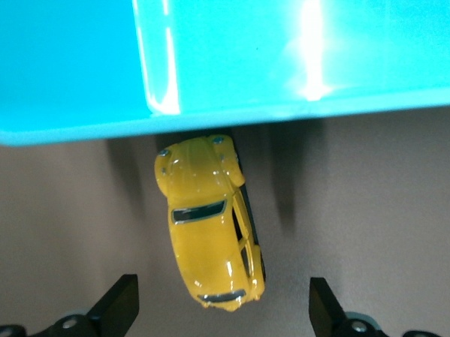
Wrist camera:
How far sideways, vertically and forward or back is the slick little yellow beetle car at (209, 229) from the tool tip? The fingertips need to go 0.007 metres left, 0.039 metres up and 0.008 metres back.
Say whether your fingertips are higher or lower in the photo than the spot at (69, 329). In the photo, the fingertips appear higher than the spot at (69, 329).
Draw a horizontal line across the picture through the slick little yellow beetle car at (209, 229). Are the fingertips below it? Yes.
